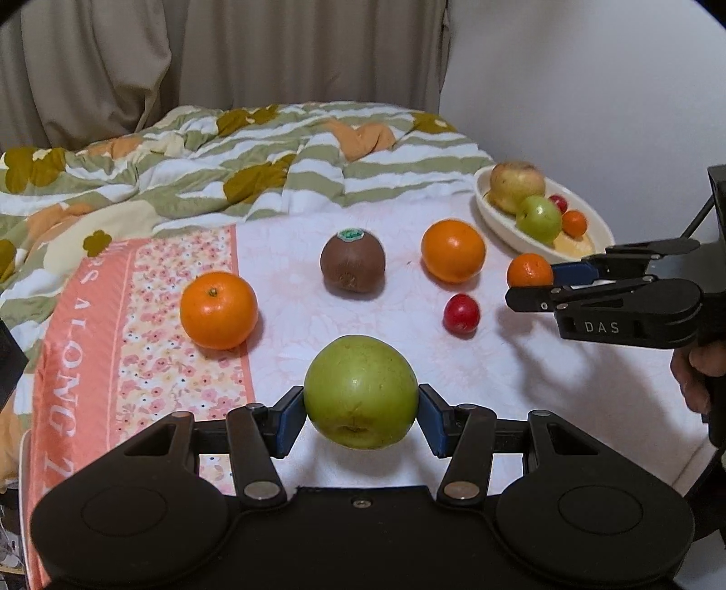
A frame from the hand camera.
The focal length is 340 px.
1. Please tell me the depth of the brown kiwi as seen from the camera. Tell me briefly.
259 millimeters or so.
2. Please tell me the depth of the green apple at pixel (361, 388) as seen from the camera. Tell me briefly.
125 millimeters or so.
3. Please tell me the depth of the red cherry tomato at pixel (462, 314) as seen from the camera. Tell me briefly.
251 millimeters or so.
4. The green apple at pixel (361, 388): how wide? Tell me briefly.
Around 46 millimeters, I'd say.
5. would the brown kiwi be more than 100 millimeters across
no
